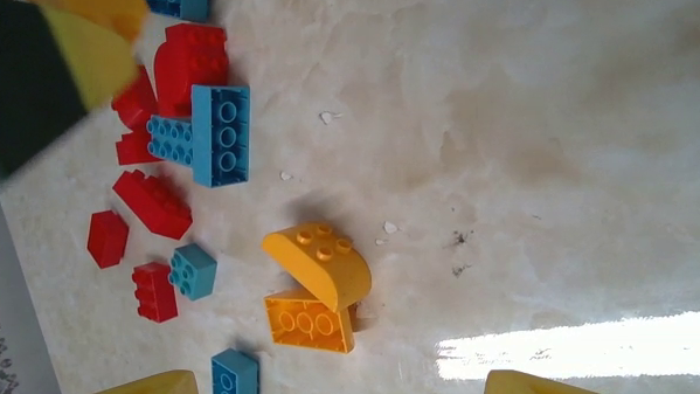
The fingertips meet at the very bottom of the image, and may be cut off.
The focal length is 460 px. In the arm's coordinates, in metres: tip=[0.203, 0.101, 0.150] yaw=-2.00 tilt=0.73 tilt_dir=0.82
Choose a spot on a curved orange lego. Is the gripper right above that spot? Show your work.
Curved orange lego: at (323, 261)
Where the gripper would land: (550, 240)
Offset right in the image ≈ -0.107 m
Offset up in the image ≈ -0.025 m
Image right, in the arm's axes = (cos(yaw), sin(yaw)) = (cos(-2.00), sin(-2.00)) = (-0.416, -0.909)
Image up, in the arm's axes = (-sin(yaw), cos(yaw)) = (0.909, -0.416)
Move = offset right × image right + offset up × image up = -0.107 × (-0.416, -0.909) + (-0.025) × (0.909, -0.416) = (0.022, 0.108) m
New position = tip + move = (0.203, 0.101) + (0.022, 0.108) = (0.225, 0.209) m
Length of the move = √(0.022² + 0.108²) = 0.110 m
Lined up (within 0.02 m)? 0.110 ≥ 0.02, so no
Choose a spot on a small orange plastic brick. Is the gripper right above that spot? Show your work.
Small orange plastic brick: at (303, 322)
Where the gripper would land: (550, 240)
Offset right in the image ≈ -0.130 m
Offset up in the image ≈ -0.071 m
Image right, in the arm's axes = (cos(yaw), sin(yaw)) = (cos(-2.00), sin(-2.00)) = (-0.416, -0.909)
Image up, in the arm's axes = (-sin(yaw), cos(yaw)) = (0.909, -0.416)
Move = offset right × image right + offset up × image up = -0.130 × (-0.416, -0.909) + (-0.071) × (0.909, -0.416) = (-0.010, 0.148) m
New position = tip + move = (0.203, 0.101) + (-0.010, 0.148) = (0.193, 0.249) m
Length of the move = √((-0.010)² + 0.148²) = 0.148 m
Lined up (within 0.02 m)? 0.148 ≥ 0.02, so no
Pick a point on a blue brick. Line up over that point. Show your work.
Blue brick: at (219, 108)
Where the gripper would land: (550, 240)
Offset right in the image ≈ -0.193 m
Offset up in the image ≈ 0.056 m
Image right, in the arm's axes = (cos(yaw), sin(yaw)) = (cos(-2.00), sin(-2.00)) = (-0.416, -0.909)
Image up, in the arm's axes = (-sin(yaw), cos(yaw)) = (0.909, -0.416)
Move = offset right × image right + offset up × image up = -0.193 × (-0.416, -0.909) + 0.056 × (0.909, -0.416) = (0.131, 0.152) m
New position = tip + move = (0.203, 0.101) + (0.131, 0.152) = (0.334, 0.253) m
Length of the move = √(0.131² + 0.152²) = 0.201 m
Lined up already (within 0.02 m)? 0.201 ≥ 0.02, so no
